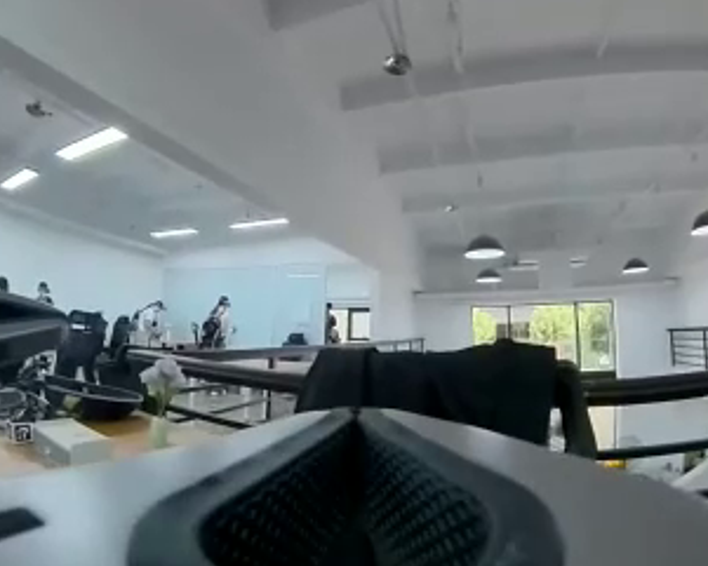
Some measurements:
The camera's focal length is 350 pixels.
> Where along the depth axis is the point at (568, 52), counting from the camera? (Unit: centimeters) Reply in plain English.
The camera sees the point at (568, 52) at a depth of 257.2 cm.
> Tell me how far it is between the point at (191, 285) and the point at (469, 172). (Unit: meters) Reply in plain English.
The point at (191, 285) and the point at (469, 172) sit about 4.970 m from each other.
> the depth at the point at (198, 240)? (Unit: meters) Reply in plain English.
Relative to the camera, the point at (198, 240) sits at a depth of 5.936 m.
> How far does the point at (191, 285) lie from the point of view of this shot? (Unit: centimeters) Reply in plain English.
The point at (191, 285) sits 605.4 cm from the camera.
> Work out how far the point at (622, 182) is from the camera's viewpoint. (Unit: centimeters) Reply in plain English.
The range from the camera to the point at (622, 182) is 433.0 cm.
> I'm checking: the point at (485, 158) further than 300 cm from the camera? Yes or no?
Yes.
